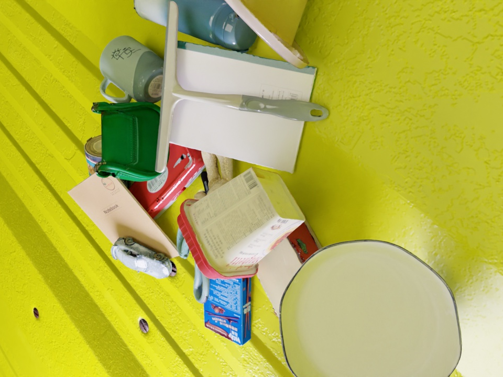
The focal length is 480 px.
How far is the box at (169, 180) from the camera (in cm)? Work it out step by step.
Endpoints: (199, 151), (143, 208)
Actual size ≈ 14.1 cm
Size in pixels = √((199 − 143)² + (208 − 151)²) = 80 px
Distance from the camera = focal length × actual size / size in pixels = 480 × 14.1 / 80 = 84.6 cm
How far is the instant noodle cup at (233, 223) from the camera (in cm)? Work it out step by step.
Endpoints: (189, 251), (293, 197)
Actual size ≈ 15.0 cm
Size in pixels = √((293 − 189)² + (251 − 197)²) = 117 px
Distance from the camera = focal length × actual size / size in pixels = 480 × 15.0 / 117 = 61.5 cm
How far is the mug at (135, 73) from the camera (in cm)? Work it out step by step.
Endpoints: (126, 35), (126, 102)
Actual size ≈ 11.4 cm
Size in pixels = 102 − 35 = 67 px
Distance from the camera = focal length × actual size / size in pixels = 480 × 11.4 / 67 = 81.7 cm
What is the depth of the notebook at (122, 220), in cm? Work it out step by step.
Endpoints: (95, 173), (168, 256)
Actual size ≈ 20.5 cm
Size in pixels = √((168 − 95)² + (256 − 173)²) = 111 px
Distance from the camera = focal length × actual size / size in pixels = 480 × 20.5 / 111 = 88.6 cm
